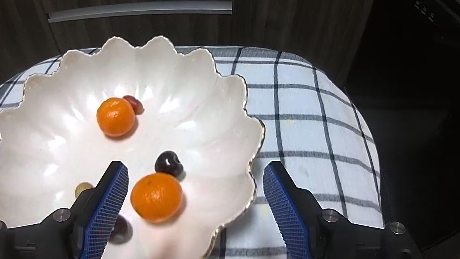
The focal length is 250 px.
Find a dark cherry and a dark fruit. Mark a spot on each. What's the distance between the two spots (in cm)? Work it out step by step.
Dark cherry: at (169, 162), depth ≈ 23.6 cm
Dark fruit: at (120, 229), depth ≈ 19.0 cm
Gap in the image plane ≈ 6.5 cm
Depth gap = 23.6 - 19.0 = 4.6 cm
Distance = √(gap in the image plane² + depth gap²) = √(6.5² + 4.6²) = 8.0 cm
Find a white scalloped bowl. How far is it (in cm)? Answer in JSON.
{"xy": [61, 142], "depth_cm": 27.8}
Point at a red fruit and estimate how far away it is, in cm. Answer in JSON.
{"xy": [134, 104], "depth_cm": 29.9}
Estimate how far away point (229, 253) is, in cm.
19.5
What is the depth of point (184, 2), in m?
0.658
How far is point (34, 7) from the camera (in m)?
0.667
